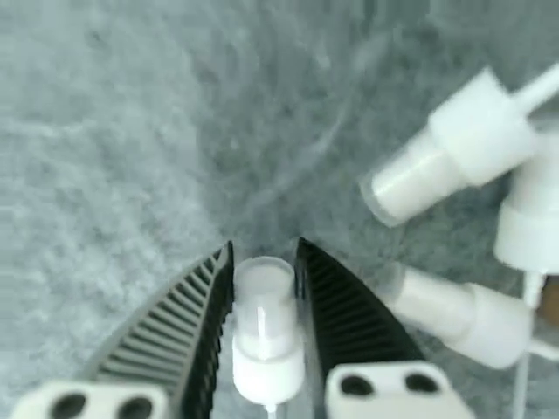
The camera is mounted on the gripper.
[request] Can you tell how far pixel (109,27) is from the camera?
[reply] approx. 101 millimeters
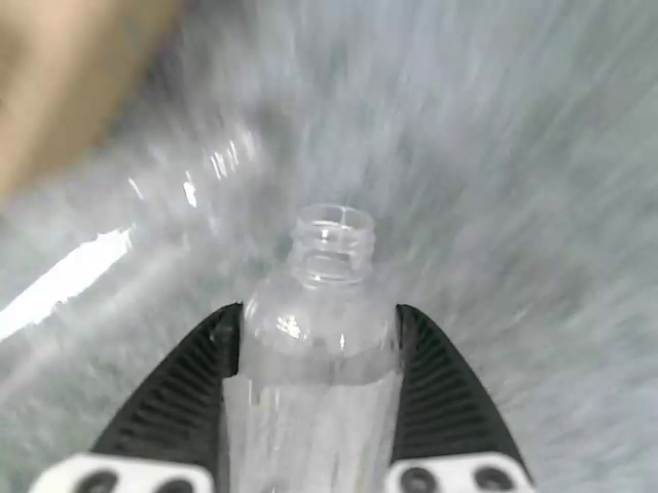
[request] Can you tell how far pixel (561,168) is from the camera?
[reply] approx. 165 millimeters
